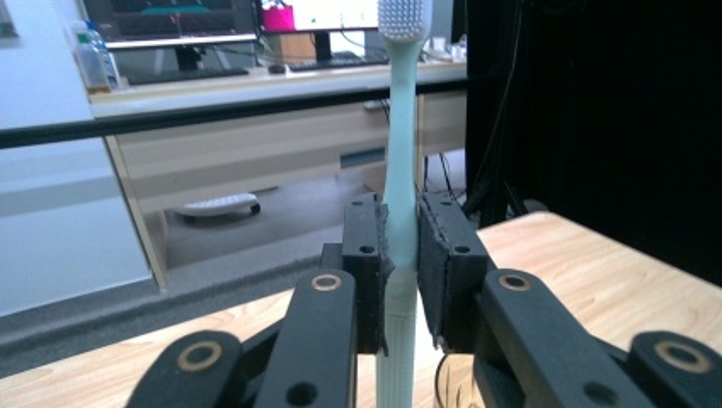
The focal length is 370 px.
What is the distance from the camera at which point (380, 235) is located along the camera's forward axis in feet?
0.292

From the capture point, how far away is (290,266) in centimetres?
146.9

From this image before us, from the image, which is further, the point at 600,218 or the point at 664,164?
the point at 600,218

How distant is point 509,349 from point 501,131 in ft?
4.459

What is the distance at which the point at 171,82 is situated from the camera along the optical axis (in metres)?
1.322

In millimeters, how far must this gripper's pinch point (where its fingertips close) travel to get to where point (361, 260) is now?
37

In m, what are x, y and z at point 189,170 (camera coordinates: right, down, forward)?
(-0.600, -0.118, 1.290)

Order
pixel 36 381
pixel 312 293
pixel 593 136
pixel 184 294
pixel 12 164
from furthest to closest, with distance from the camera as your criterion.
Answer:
pixel 184 294 > pixel 593 136 > pixel 12 164 > pixel 36 381 > pixel 312 293

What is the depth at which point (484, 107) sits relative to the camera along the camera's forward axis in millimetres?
1336

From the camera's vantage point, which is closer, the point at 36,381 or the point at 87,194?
the point at 36,381

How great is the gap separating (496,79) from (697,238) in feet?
2.476

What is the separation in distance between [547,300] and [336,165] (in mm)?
1443

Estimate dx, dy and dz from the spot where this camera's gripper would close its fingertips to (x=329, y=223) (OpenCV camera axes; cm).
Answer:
(-16.1, 8.4, 164.7)

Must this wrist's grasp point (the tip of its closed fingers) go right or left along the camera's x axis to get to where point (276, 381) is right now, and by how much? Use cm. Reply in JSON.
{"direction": "left", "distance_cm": 2.1}

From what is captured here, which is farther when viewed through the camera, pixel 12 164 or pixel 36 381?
pixel 12 164

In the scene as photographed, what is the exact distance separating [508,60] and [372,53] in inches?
27.92

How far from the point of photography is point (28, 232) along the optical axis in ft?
3.731

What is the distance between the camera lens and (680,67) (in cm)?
98.8

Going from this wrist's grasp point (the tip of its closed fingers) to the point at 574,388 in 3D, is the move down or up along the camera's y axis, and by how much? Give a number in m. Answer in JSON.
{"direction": "down", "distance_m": 0.017}

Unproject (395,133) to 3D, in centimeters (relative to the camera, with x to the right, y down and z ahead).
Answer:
(0.9, -1.9, 9.8)

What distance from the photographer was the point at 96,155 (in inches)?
44.56

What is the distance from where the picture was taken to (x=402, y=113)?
97mm

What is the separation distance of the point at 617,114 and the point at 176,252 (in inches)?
68.55

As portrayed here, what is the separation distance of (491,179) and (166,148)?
1.161 metres

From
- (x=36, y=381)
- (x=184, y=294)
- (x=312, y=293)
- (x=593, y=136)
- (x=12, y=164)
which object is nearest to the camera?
(x=312, y=293)

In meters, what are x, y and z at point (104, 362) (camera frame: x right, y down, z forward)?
(-0.249, 0.154, 0.356)

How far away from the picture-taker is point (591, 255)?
18.56 inches
